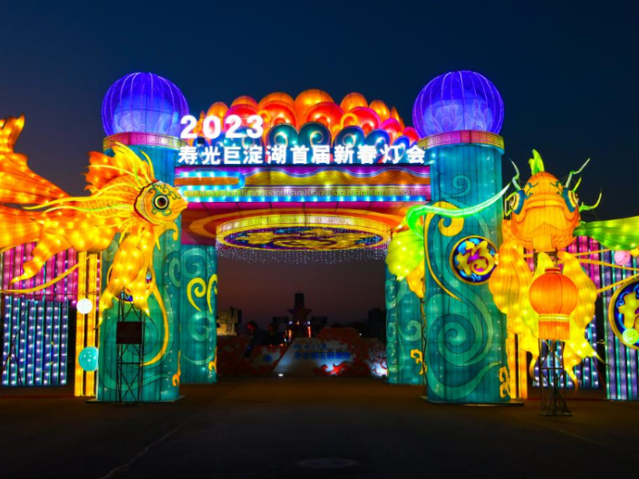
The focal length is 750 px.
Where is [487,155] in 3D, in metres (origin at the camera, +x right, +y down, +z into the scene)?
(3.70, -1.86, 16.69)

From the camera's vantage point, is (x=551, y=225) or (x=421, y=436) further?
(x=551, y=225)

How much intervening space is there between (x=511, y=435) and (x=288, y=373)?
19.4 m

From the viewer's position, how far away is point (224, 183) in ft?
57.3

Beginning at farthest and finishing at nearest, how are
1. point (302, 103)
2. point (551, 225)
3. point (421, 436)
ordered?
point (302, 103) > point (551, 225) > point (421, 436)

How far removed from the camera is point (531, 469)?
8640 millimetres

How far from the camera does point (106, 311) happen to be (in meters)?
16.6

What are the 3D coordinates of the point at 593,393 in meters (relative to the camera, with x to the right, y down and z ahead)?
(7.73, 4.36, 21.53)

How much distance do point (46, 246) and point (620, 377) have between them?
44.9 ft

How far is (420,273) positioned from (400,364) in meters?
5.45

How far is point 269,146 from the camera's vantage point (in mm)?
17822

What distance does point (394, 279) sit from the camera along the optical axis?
79.7 feet

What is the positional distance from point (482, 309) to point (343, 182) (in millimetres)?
4313

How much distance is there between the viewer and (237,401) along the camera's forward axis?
687 inches

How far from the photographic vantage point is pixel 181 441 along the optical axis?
10609 mm

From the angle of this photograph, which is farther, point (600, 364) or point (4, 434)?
point (600, 364)

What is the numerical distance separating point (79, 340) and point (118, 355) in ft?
6.31

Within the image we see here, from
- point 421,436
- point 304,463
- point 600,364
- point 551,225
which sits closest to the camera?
point 304,463

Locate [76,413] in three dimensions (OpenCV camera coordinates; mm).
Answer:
(-4754, 3407, 14428)

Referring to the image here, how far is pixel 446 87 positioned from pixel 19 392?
45.0 feet

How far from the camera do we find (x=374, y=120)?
760 inches

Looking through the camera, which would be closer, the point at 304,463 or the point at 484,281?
the point at 304,463

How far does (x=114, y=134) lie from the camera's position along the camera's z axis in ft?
55.0
